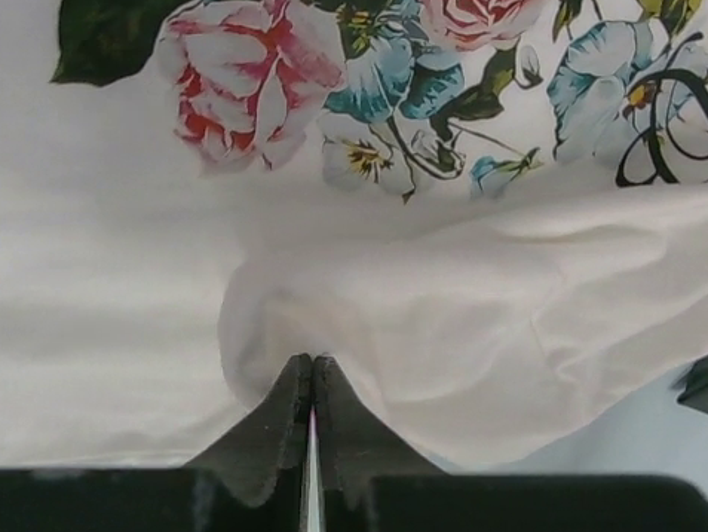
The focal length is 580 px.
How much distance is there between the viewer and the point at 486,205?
8.53 inches

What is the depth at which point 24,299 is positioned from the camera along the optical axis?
0.575 ft

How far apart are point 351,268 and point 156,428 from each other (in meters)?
0.104

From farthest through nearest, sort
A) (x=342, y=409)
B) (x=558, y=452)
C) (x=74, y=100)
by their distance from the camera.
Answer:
(x=558, y=452) > (x=74, y=100) > (x=342, y=409)

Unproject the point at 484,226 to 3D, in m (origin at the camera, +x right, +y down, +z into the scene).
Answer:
(0.047, -0.014, 0.217)

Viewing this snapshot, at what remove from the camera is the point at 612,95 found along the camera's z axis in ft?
0.682

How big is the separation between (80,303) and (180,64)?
0.083 m

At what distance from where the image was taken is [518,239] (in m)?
0.222

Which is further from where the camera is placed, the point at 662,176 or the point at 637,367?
the point at 637,367

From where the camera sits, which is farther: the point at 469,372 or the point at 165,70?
the point at 469,372

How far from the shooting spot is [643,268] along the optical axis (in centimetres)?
25.4

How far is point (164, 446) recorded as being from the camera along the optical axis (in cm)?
23.2

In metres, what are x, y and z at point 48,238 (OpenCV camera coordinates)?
(-0.091, -0.008, 0.167)

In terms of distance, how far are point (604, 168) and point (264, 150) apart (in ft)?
0.425

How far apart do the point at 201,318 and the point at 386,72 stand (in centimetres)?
10.2

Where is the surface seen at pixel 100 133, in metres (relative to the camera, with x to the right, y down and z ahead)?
(-0.070, -0.037, 0.157)

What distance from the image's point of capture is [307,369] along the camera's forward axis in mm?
130

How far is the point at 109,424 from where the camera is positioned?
21.6 cm

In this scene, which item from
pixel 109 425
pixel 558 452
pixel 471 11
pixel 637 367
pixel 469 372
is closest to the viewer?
pixel 471 11

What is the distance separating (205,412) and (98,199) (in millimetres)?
101

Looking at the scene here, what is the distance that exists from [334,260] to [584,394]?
0.152 meters

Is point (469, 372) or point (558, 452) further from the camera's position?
point (558, 452)

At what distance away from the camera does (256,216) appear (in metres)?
0.187
